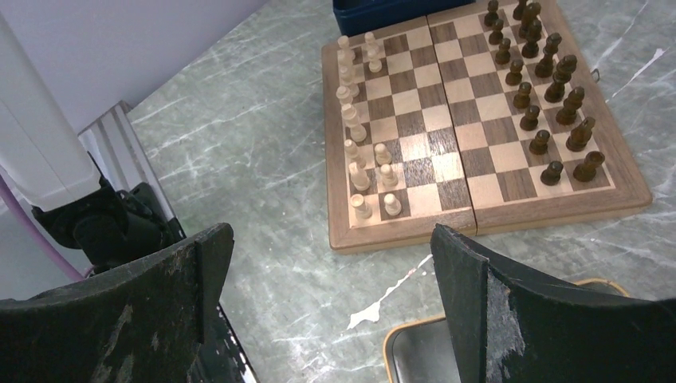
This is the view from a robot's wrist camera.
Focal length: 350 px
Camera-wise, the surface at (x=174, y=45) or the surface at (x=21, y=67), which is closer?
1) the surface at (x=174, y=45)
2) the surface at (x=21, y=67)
2

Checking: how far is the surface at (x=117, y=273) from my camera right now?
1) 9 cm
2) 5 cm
1

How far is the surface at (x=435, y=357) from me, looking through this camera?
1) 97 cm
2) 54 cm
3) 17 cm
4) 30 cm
4

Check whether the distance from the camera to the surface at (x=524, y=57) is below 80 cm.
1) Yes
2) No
1

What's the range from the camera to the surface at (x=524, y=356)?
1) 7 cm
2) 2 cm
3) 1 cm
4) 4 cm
1

